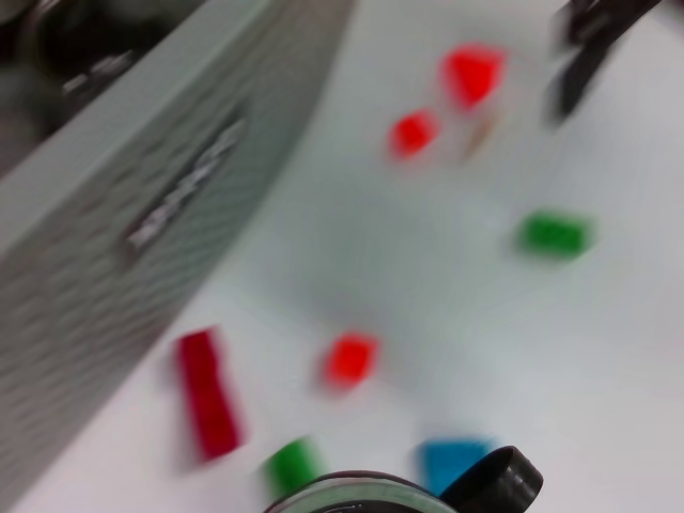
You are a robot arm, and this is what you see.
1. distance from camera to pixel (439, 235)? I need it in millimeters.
330 mm
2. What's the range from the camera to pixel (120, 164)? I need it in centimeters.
14.3 cm
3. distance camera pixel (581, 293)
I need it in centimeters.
33.2 cm
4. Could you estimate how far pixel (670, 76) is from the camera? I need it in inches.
17.2 in
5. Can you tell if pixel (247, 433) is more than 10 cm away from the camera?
Yes
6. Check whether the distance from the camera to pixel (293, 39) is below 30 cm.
Yes
